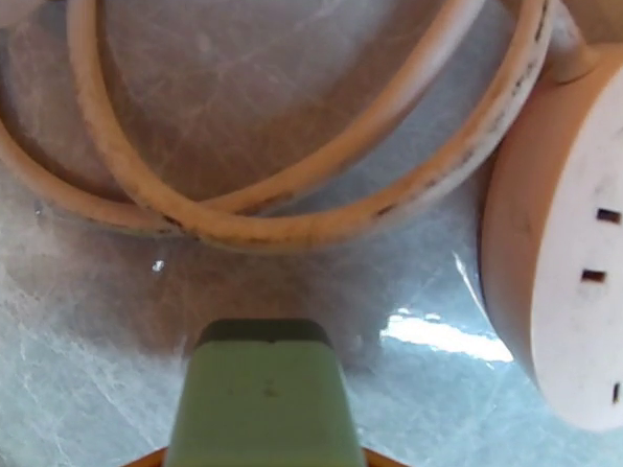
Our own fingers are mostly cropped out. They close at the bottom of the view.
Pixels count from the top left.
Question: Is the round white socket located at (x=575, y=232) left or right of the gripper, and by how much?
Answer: 5.7 centimetres right, more or less.

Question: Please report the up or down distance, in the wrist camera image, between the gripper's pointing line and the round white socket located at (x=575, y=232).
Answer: Just 5.5 centimetres up.

